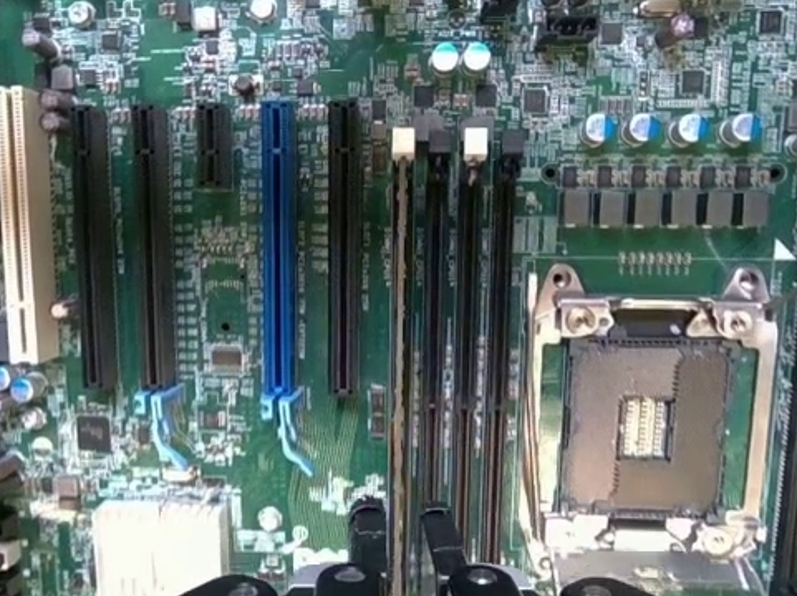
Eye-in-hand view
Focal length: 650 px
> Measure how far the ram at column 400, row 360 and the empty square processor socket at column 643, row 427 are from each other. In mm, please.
80 millimetres
